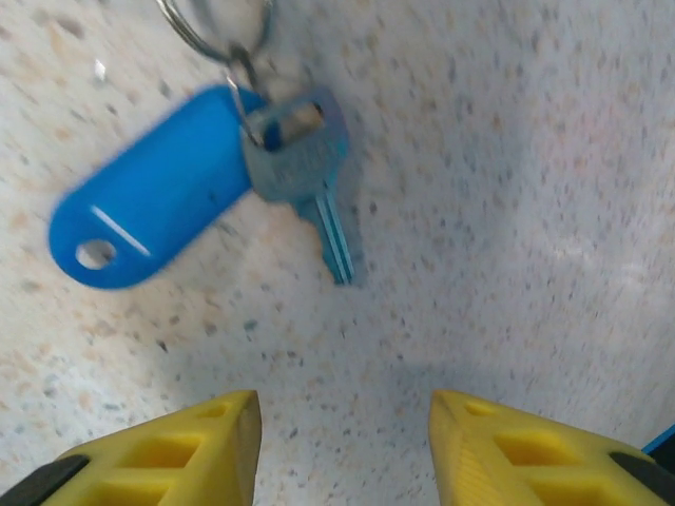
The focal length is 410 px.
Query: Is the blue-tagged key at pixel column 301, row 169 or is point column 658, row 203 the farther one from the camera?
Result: point column 658, row 203
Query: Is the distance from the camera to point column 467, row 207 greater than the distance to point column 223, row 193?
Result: yes
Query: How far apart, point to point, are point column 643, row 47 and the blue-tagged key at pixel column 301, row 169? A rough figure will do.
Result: 119 mm
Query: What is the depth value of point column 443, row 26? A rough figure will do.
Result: 93 mm
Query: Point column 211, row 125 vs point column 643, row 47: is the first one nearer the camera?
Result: yes
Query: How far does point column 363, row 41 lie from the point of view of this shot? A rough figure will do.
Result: 86 mm
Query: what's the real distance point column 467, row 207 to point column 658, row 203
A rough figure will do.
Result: 113 mm
